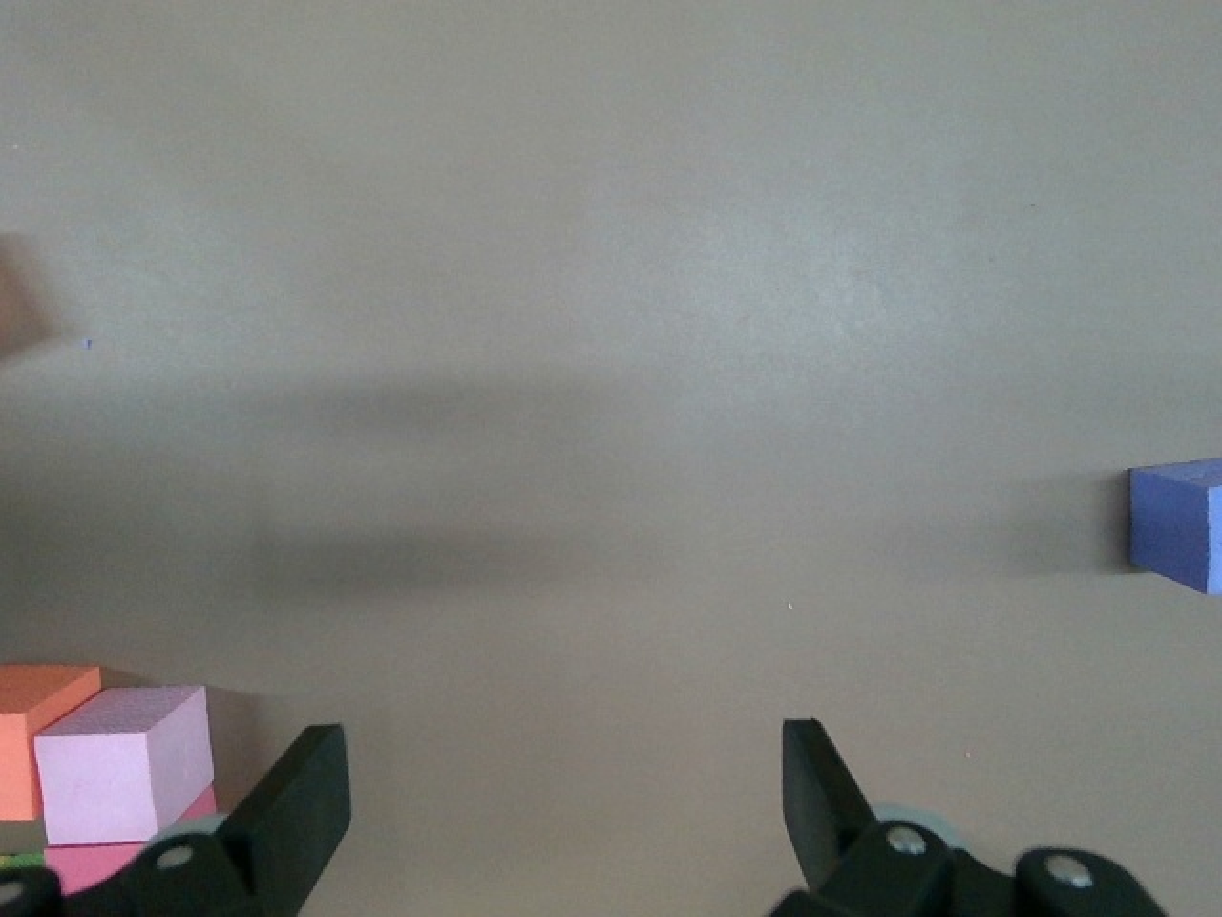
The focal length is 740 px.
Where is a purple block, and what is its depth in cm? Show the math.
Location: (125, 763)
Endpoints: (116, 688), (132, 842)
Size in pixels = √((132 − 116)² + (842 − 688)²) = 155 px
Real size ≈ 8.9 cm
Distance from the camera = focal length × real size / size in pixels = 740 × 8.9 / 155 = 42.5 cm
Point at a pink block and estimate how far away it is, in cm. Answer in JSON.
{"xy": [83, 868], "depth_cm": 40.0}
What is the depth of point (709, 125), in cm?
40.2
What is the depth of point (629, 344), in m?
0.419
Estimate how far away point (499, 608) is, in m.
0.441
